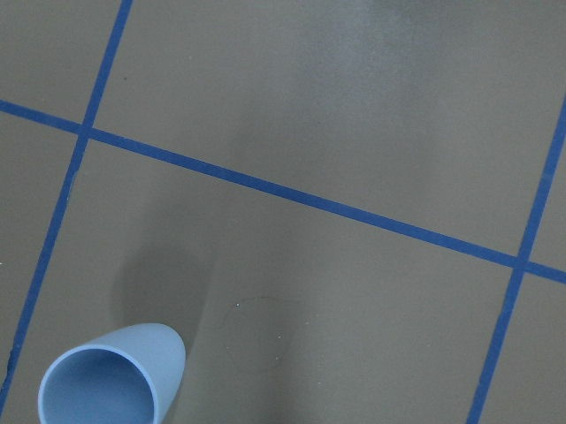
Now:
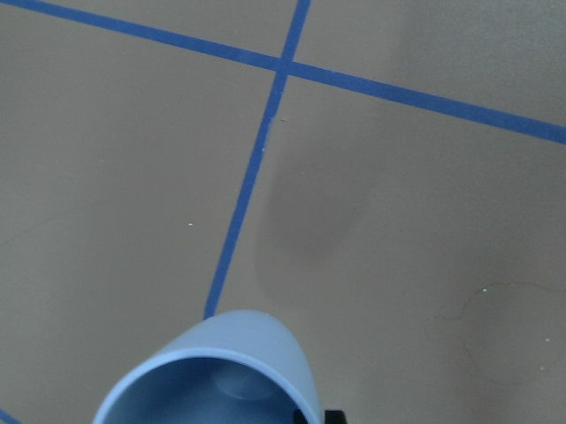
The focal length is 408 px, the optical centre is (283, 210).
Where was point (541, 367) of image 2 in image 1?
[276, 358]
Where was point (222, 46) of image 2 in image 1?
[30, 110]
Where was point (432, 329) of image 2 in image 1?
[203, 338]
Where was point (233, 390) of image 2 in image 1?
out of view
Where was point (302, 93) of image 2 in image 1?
[101, 153]
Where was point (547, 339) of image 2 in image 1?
[279, 337]
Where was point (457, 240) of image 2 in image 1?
[218, 269]
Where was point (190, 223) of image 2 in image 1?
out of view
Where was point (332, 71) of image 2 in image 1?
[125, 138]
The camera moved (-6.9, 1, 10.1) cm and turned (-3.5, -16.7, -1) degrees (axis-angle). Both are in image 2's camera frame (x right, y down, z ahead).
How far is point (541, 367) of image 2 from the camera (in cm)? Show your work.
Match in image 1: (276, 358)
Lens distortion: small
Corrected for the turn = (276, 358) rotated by (3.5, 16.7, 1) degrees = (394, 336)
Shift in x = 394 - 541 = -147 px
Pixels from centre = 394 - 283 = 111 px
Depth = (focal length × move right - pixels from centre × move ahead) / shift = (408 × (-6.9) - 111 × 10.1) / (-147) = (-2815.2 - 1121.1) / (-147) = -3936.3 / (-147) = 26.8 cm
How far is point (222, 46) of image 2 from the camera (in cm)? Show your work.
Match in image 1: (30, 110)
Lens distortion: small
Corrected for the turn = (30, 110) rotated by (3.5, 16.7, 1) degrees = (172, 94)
Shift in x = 172 - 222 = -50 px
Pixels from centre = 172 - 283 = -111 px
Depth = (focal length × move right - pixels from centre × move ahead) / shift = (408 × (-6.9) - (-111) × 10.1) / (-50) = (-2815.2 - (-1121.1)) / (-50) = -1694.1 / (-50) = 33.9 cm
